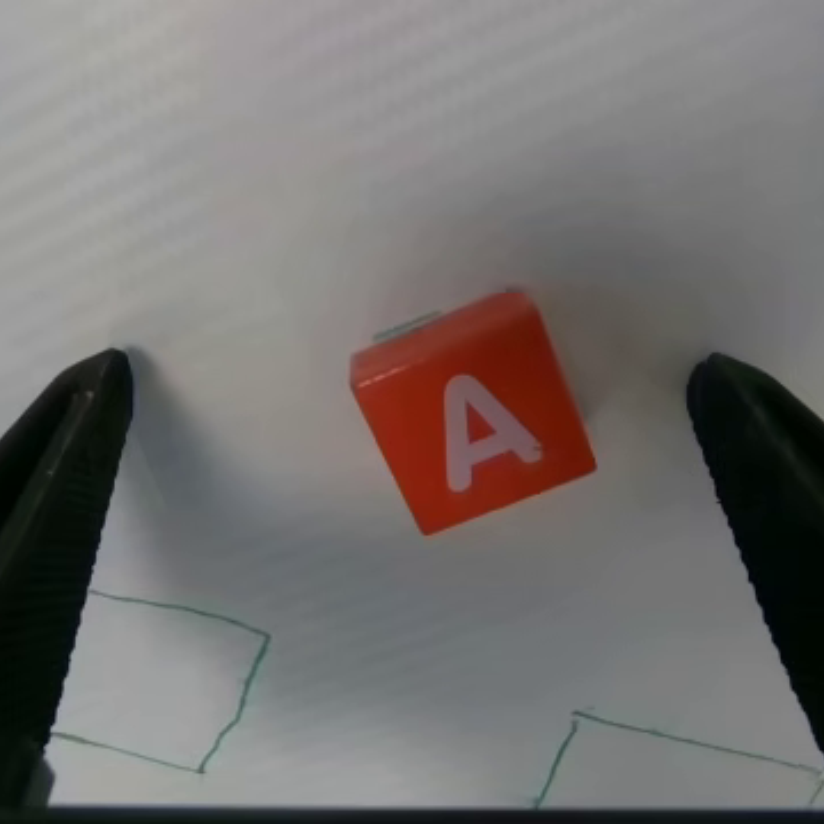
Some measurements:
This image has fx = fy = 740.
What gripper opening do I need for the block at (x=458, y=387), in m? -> Approximately 0.029 meters
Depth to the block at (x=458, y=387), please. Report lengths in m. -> Approximately 0.109 meters
